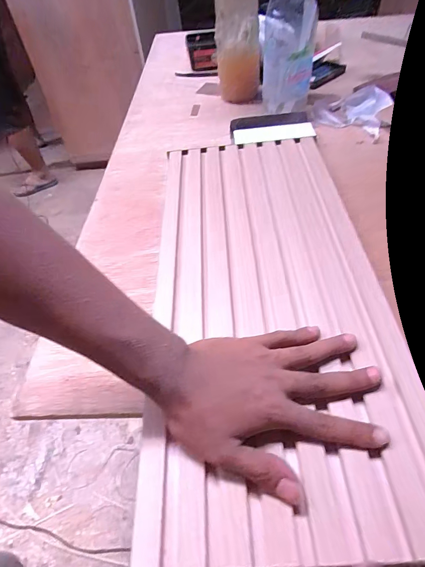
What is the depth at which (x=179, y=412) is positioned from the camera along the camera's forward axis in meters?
0.28

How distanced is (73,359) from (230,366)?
0.618 ft

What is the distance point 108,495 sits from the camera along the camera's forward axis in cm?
106.1

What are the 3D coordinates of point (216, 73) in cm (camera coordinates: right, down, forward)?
(1.0, -50.7, 88.0)

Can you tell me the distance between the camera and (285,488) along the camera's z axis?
0.26 m

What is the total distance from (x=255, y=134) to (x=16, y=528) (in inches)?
47.18

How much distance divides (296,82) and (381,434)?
626mm

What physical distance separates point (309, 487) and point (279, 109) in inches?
25.64

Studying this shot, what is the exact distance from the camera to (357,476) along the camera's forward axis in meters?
0.28

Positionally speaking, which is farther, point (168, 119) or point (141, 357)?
point (168, 119)

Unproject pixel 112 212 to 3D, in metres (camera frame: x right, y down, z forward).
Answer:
(-0.158, -0.112, 0.577)

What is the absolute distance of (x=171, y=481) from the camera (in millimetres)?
289

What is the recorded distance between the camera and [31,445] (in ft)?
3.85

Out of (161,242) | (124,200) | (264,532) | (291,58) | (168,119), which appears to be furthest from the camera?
(168,119)

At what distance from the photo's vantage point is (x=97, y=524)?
1.01 m

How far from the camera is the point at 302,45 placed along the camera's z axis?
2.107 ft

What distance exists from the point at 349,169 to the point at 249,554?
557 mm

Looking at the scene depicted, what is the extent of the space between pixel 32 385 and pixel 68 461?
924 millimetres

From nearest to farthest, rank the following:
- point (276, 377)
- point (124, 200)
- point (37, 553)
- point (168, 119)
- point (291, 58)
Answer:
point (276, 377)
point (124, 200)
point (291, 58)
point (168, 119)
point (37, 553)

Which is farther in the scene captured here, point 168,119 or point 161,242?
point 168,119

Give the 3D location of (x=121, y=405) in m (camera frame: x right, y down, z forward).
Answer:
(-0.088, 0.118, 0.352)

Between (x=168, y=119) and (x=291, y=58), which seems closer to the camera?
(x=291, y=58)

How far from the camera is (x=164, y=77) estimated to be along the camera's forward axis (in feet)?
3.04
